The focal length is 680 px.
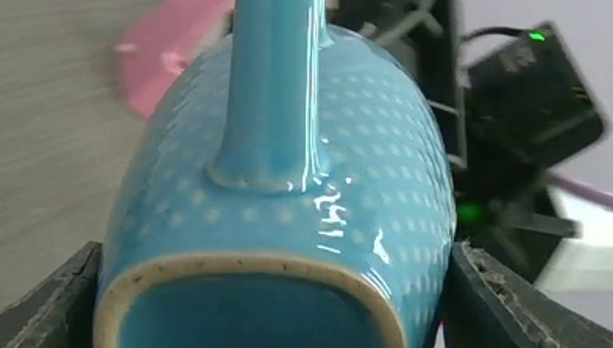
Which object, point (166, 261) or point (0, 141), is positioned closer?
point (166, 261)

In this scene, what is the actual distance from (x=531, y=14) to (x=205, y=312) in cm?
72.8

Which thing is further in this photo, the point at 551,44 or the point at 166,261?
the point at 551,44

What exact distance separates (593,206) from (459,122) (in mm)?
192

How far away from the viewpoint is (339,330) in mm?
100

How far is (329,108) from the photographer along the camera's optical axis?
12.0 centimetres

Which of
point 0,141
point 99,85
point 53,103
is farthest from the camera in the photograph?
point 99,85

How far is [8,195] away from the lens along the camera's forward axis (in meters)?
0.513

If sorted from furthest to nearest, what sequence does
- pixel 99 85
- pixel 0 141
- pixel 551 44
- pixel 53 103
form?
1. pixel 99 85
2. pixel 53 103
3. pixel 0 141
4. pixel 551 44

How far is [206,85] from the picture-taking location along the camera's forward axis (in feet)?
0.425

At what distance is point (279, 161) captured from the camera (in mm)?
105

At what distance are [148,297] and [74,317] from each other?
1.3 cm

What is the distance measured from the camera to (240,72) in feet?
0.364

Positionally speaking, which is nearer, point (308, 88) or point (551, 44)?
point (308, 88)

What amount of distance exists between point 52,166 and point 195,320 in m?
0.504

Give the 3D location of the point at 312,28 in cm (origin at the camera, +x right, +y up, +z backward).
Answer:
(0.1, 2.5, -11.5)

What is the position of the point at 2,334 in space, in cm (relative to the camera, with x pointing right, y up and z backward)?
(-4.1, -2.2, -9.1)

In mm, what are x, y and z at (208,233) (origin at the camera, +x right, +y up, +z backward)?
(-14, -9, -99)

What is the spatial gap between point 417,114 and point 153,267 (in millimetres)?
65

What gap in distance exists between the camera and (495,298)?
0.352 feet

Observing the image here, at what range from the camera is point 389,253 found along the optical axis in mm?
104

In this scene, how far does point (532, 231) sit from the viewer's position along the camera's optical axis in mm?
387

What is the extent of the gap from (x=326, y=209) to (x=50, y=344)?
4.3 cm
